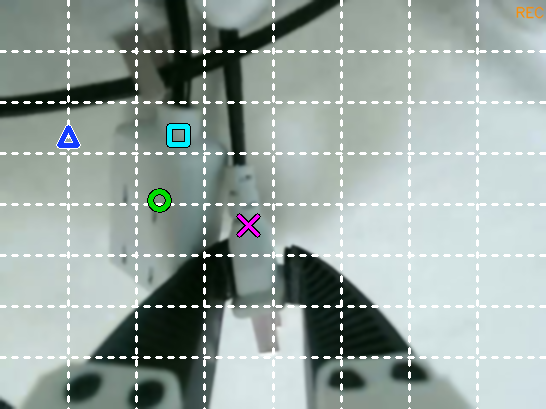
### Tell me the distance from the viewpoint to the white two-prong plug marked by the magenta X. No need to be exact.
113 mm

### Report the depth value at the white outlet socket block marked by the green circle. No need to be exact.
112 mm

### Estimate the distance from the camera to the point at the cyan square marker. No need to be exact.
109 mm

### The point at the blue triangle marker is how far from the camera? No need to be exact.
128 mm

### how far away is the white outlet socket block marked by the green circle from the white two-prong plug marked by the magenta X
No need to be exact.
27 mm

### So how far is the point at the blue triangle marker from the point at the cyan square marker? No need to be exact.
45 mm

